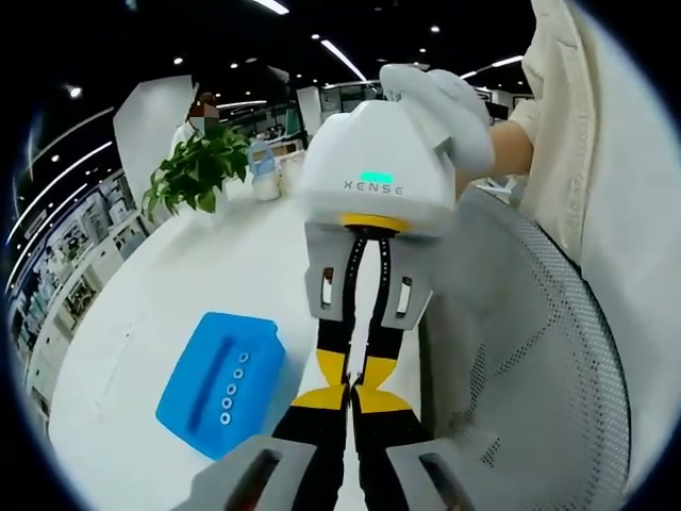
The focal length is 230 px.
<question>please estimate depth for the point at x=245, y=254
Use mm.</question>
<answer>Around 448 millimetres.</answer>
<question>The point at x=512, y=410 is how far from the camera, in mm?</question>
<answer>Around 144 millimetres.</answer>
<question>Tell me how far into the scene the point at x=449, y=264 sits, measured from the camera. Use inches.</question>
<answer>Around 11.3 inches.</answer>
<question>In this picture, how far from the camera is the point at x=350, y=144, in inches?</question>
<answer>Around 2.5 inches.</answer>
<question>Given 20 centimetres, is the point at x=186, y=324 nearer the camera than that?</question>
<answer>No.</answer>
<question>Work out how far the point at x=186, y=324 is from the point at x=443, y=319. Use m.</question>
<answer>Around 0.419 metres.</answer>
